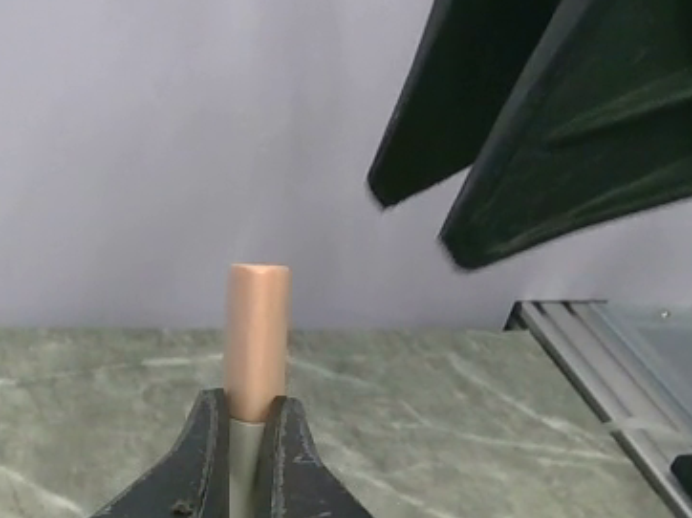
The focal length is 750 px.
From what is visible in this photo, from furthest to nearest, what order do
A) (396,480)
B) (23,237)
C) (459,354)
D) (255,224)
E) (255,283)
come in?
(459,354)
(255,224)
(23,237)
(396,480)
(255,283)

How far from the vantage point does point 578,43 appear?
17.3cm

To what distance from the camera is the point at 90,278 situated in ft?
1.676

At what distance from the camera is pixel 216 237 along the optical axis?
527 millimetres

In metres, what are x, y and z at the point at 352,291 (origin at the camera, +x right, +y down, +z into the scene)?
(0.004, 0.026, 0.584)

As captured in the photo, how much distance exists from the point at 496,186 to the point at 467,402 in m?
0.356

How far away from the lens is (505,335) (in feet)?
1.978

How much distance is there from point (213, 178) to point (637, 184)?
35.7 cm

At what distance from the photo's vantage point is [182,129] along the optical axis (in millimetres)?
484

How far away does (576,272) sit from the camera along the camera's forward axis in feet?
2.146

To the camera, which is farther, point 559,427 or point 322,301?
point 322,301

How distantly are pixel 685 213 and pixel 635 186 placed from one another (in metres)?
0.514

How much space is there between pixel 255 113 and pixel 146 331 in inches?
6.52

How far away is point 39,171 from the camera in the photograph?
0.467 meters

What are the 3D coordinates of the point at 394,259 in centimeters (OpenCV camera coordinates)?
(3.6, 0.1, 58.2)

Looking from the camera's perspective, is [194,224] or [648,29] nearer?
[648,29]

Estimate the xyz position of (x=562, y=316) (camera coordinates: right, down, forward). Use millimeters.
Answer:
(182, 49, 643)

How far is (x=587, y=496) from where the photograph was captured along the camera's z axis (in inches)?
18.06

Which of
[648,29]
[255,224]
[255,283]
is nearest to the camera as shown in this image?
[255,283]

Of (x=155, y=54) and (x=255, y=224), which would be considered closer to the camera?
(x=155, y=54)

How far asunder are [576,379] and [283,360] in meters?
0.465

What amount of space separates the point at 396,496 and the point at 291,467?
0.342 metres

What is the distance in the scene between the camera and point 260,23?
1.536 ft
